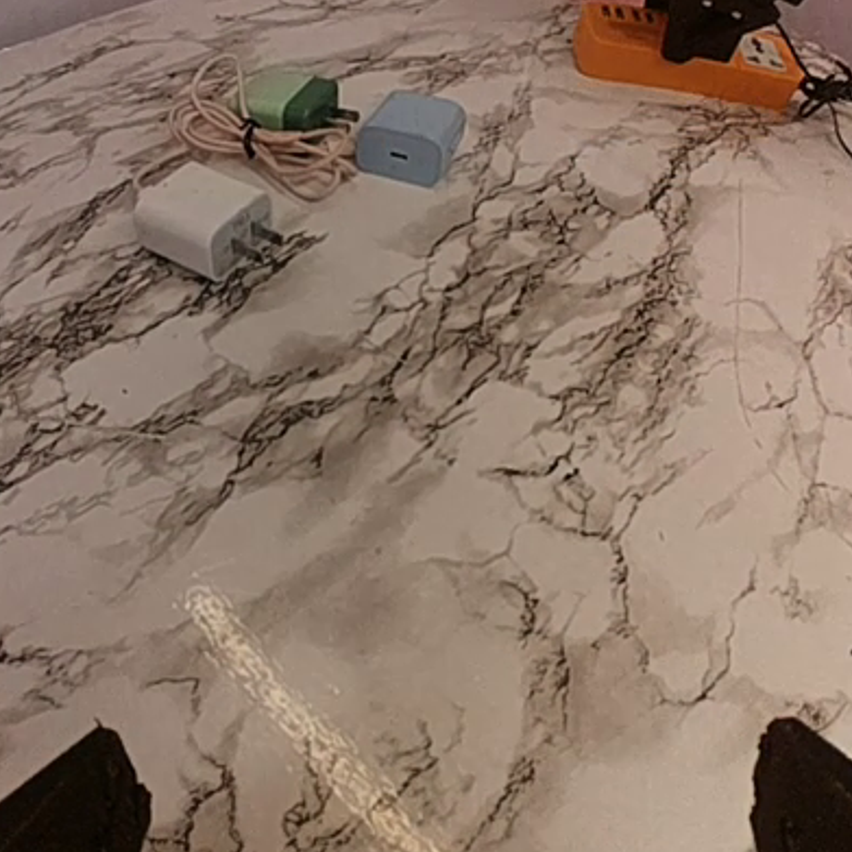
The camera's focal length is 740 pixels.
1. In a depth map coloured red for near and blue for far, would the white charger at (199, 216) be bluer than the orange power strip?
no
2. A guess about which side of the orange power strip the white charger at (199, 216) is on turned out incorrect. Which side was guessed, right or left?
right
3. If you cropped rows off the top of the photo one at a time, which of the white charger at (199, 216) or the orange power strip would disappear first?
the orange power strip
4. If paint floods the photo upward from the bottom, does the white charger at (199, 216) stay clear of it longer than the orange power strip?
no
5. To move the orange power strip onto the spot of the white charger at (199, 216) by the shortest path, which way does it go in the image, left or right?
left
